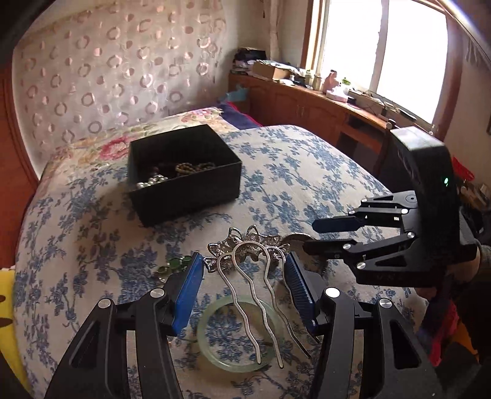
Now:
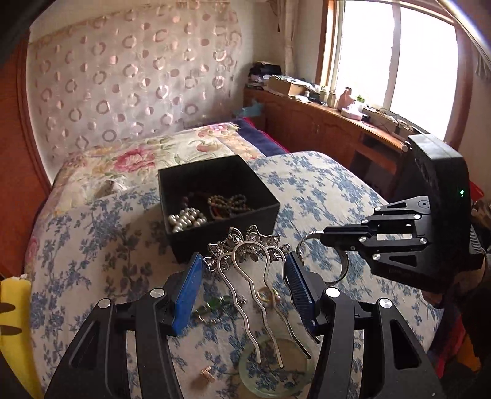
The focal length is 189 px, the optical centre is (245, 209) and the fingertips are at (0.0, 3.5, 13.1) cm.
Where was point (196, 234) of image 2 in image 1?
[156, 191]
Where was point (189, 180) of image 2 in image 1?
[160, 151]
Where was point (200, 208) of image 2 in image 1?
[169, 176]
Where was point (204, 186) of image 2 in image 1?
[175, 158]
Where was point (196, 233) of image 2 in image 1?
[154, 189]
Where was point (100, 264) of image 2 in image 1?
[74, 235]
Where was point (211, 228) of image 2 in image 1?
[170, 184]
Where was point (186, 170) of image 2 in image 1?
[156, 141]
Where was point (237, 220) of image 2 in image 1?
[197, 177]
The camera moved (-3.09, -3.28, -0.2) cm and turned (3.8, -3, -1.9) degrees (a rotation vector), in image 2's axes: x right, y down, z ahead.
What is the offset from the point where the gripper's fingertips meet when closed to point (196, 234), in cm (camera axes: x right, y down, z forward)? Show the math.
Match in image 1: (156, 191)
Lens distortion: too large to triangulate
Depth ~ 18.5 cm
Right of the camera ~ -4.9 cm
Down from the camera ~ 2.6 cm
Offset = (right, down, depth) - fingertips = (-4.9, 2.6, 18.5) - (0.0, 3.5, 13.1) = (-4.9, -0.9, 5.4) cm
Between the fingers? no
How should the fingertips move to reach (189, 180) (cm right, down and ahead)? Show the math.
Match in image 1: (160, 151)
Lens distortion: too large to triangulate
Depth ~ 27.4 cm
Right of the camera ~ -8.4 cm
Down from the camera ~ -4.4 cm
Offset = (right, down, depth) - fingertips = (-8.4, -4.4, 27.4) - (0.0, 3.5, 13.1) = (-8.4, -7.9, 14.3) cm
Between the fingers? no
